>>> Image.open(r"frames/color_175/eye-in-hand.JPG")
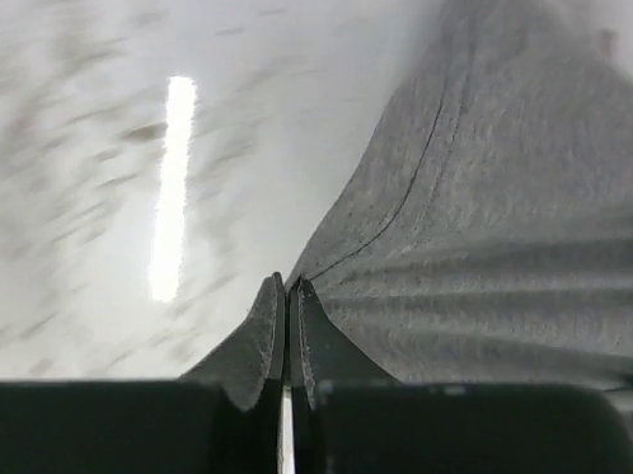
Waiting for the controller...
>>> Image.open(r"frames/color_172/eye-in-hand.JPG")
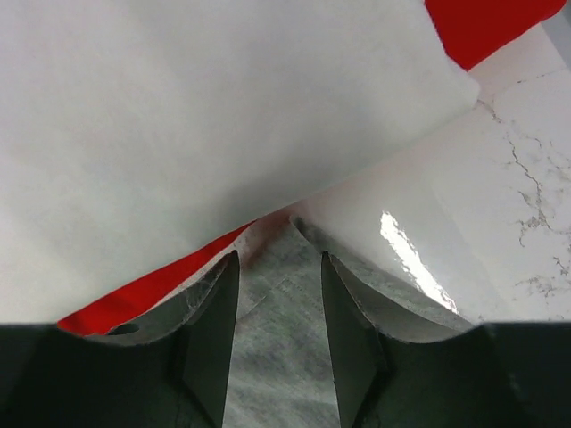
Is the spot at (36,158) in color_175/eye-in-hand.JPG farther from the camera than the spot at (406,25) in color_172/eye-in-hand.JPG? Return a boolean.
True
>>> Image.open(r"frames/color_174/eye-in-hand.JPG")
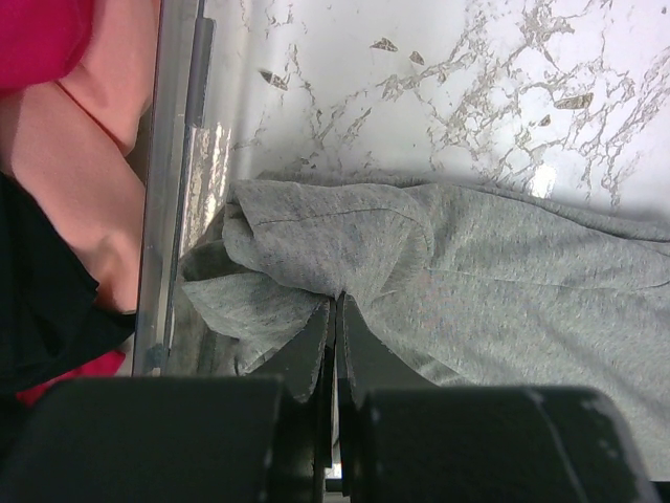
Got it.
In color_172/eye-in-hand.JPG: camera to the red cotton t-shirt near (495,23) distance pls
11.8 cm
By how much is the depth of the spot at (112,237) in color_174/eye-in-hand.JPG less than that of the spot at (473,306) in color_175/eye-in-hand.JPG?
9.4 cm
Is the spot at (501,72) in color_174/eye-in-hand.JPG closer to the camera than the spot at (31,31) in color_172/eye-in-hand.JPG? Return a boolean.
False
